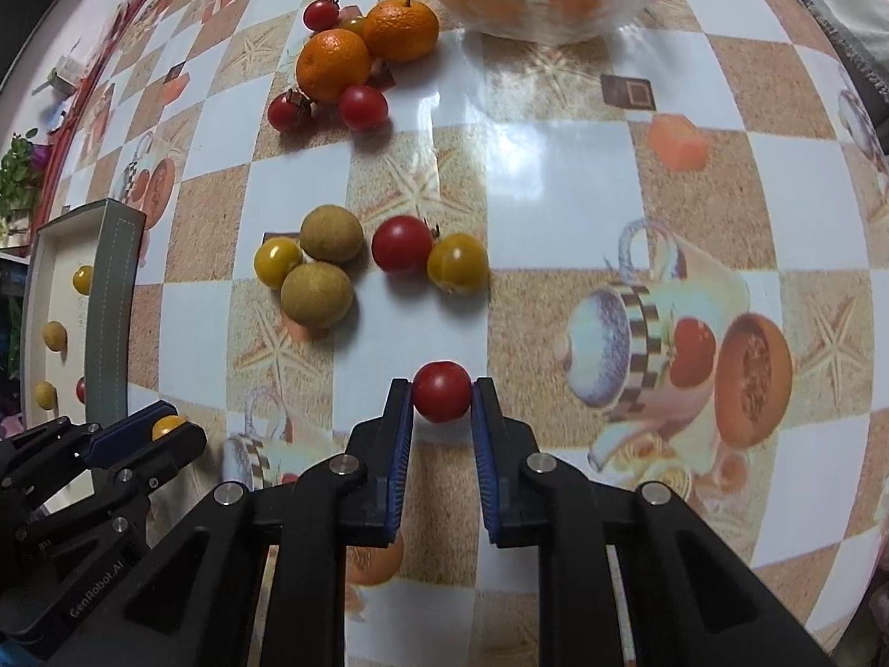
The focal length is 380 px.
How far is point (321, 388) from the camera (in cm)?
15.1
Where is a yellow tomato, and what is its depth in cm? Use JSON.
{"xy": [277, 262], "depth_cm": 14.6}
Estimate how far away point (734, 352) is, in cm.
11.3
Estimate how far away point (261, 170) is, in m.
0.178
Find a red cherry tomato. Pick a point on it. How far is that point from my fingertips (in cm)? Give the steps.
Where the fingertips would meet: pixel (442, 400), depth: about 12.9 cm
Red cherry tomato: pixel (442, 390), depth: about 11.3 cm
Forward = object depth - fingertip depth = 11.3 - 12.9 = -1.6 cm
Right of the fingertips: about 0.0 cm
Down from the fingertips: about -0.8 cm
Straight-line distance = sqrt(forward^2 + right^2 + down^2) = sqrt((-1.6)^2 + 0.0^2 + (-0.8)^2) = 1.8 cm
